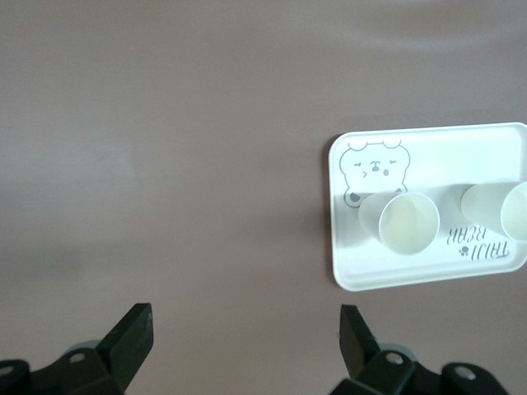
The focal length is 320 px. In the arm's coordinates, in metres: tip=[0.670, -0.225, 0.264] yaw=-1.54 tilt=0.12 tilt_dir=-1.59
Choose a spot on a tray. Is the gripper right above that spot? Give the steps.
Tray: at (436, 162)
Spot straight below the gripper: (234, 228)
Gap right in the image ≈ 0.290 m
Gap up in the image ≈ 0.086 m
Image right, in the arm's axes = (cos(yaw), sin(yaw)) = (cos(-1.54), sin(-1.54)) = (0.031, -1.000)
Image up, in the arm's axes = (-sin(yaw), cos(yaw)) = (1.000, 0.031)
Move = gap right × image right + gap up × image up = 0.290 × (0.031, -1.000) + 0.086 × (1.000, 0.031) = (0.095, -0.287) m
New position = tip + move = (0.670, -0.225) + (0.095, -0.287) = (0.765, -0.512) m
Distance to move = √(0.095² + (-0.287)²) = 0.302 m
Lined up (within 0.02 m)? 0.302 ≥ 0.02, so no
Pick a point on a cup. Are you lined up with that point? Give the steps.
Cup: at (403, 220)
Spot straight below the gripper: (234, 228)
Gap right in the image ≈ 0.220 m
Gap up in the image ≈ 0.011 m
Image right, in the arm's axes = (cos(yaw), sin(yaw)) = (cos(-1.54), sin(-1.54)) = (0.031, -1.000)
Image up, in the arm's axes = (-sin(yaw), cos(yaw)) = (1.000, 0.031)
Move = gap right × image right + gap up × image up = 0.220 × (0.031, -1.000) + 0.011 × (1.000, 0.031) = (0.018, -0.220) m
New position = tip + move = (0.670, -0.225) + (0.018, -0.220) = (0.688, -0.445) m
Distance to move = √(0.018² + (-0.220)²) = 0.221 m
Lined up (within 0.02 m)? 0.221 ≥ 0.02, so no
